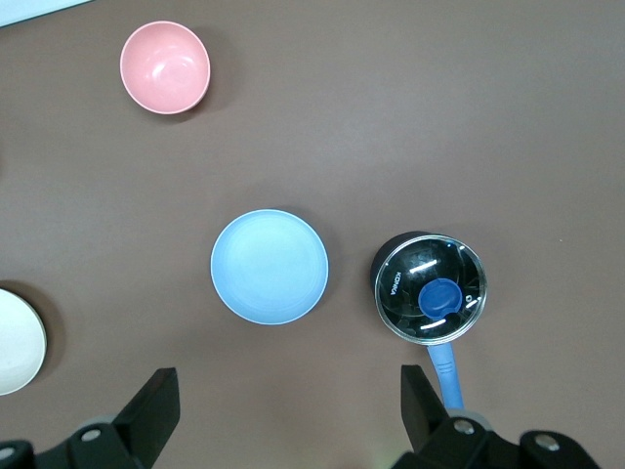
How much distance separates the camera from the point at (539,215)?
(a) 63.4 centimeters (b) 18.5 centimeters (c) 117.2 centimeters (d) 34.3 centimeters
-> a
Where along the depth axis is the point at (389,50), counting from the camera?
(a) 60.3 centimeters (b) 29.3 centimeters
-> a
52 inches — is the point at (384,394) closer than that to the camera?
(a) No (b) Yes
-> b
